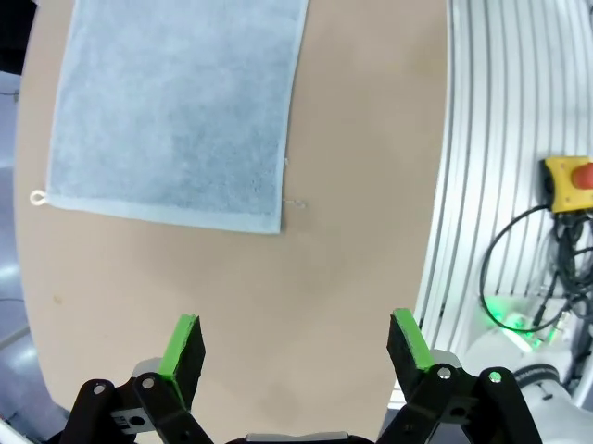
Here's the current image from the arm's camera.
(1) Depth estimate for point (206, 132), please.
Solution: It's 341 millimeters away.
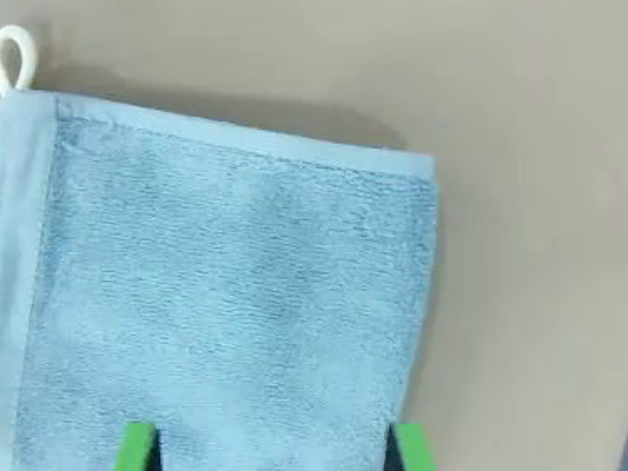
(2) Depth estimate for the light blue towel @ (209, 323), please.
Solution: It's 215 millimeters away.
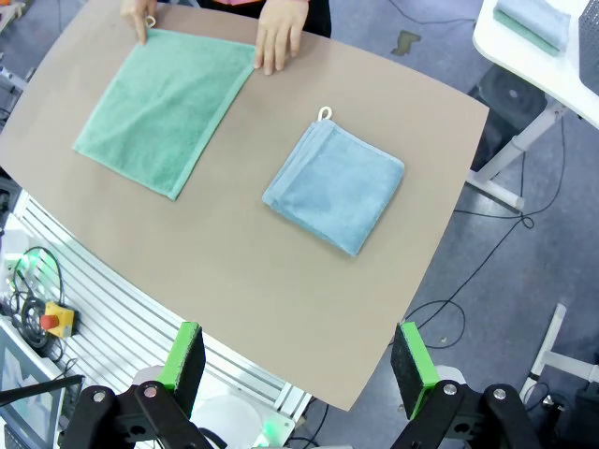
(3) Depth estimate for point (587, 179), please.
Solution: It's 1299 millimeters away.
